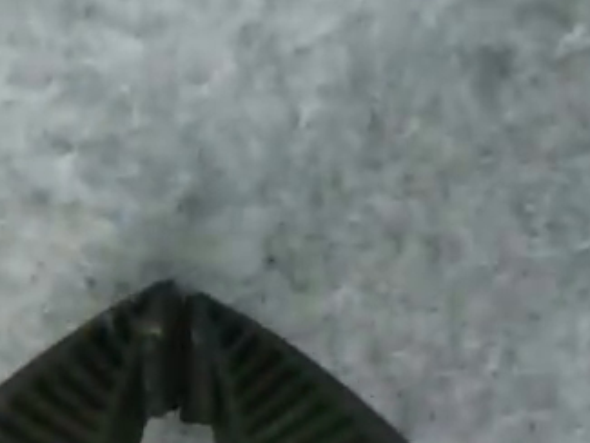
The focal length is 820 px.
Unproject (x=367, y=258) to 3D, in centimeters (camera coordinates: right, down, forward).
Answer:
(1.0, 0.5, 12.2)

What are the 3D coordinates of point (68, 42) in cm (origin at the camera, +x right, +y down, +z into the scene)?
(-3.0, -2.3, 10.5)

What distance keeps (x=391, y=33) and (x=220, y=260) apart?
3.9 centimetres

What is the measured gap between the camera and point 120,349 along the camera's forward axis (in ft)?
0.348

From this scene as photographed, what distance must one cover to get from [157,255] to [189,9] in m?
0.035

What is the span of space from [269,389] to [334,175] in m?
0.032

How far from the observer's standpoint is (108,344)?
0.106 meters

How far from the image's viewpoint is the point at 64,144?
0.109m

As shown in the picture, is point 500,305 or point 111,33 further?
point 500,305

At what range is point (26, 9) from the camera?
103 mm

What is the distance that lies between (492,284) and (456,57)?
0.035 meters

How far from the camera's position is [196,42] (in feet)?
0.354

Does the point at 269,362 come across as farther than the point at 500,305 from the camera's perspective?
No

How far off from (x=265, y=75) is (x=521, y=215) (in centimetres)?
4.3

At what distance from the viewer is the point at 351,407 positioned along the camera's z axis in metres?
0.100

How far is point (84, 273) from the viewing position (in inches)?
4.53

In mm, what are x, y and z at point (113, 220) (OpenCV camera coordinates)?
(-25, 0, 113)

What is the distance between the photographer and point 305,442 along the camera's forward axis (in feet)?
0.312

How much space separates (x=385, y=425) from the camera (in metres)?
0.098

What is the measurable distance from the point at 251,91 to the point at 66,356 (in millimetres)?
42
